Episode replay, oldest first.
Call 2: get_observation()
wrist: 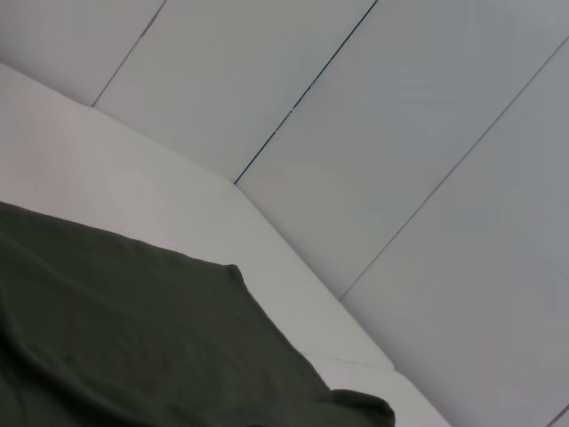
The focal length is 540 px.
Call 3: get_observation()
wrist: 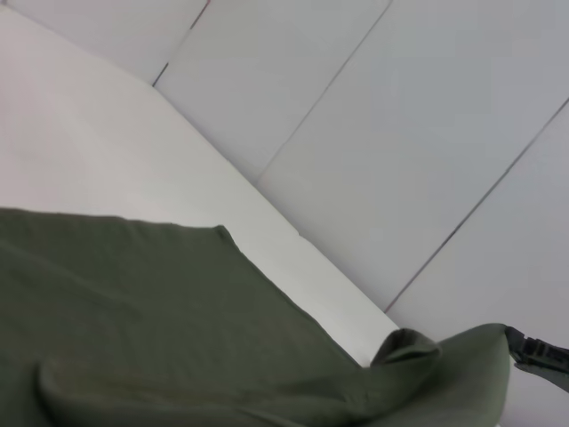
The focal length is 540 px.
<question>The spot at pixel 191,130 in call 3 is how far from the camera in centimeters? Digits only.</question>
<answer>123.2</answer>
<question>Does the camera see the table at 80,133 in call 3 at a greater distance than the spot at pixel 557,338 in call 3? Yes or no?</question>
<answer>no</answer>
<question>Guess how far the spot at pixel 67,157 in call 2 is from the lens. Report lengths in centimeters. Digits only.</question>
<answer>70.2</answer>
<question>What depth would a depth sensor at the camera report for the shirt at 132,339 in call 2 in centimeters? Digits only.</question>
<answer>44.9</answer>
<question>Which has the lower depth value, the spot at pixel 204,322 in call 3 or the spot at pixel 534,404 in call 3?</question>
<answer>spot at pixel 204,322 in call 3</answer>
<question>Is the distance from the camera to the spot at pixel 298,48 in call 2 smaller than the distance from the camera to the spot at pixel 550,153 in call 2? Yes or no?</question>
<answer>no</answer>
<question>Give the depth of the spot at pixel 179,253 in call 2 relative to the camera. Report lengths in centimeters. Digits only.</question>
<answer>66.9</answer>
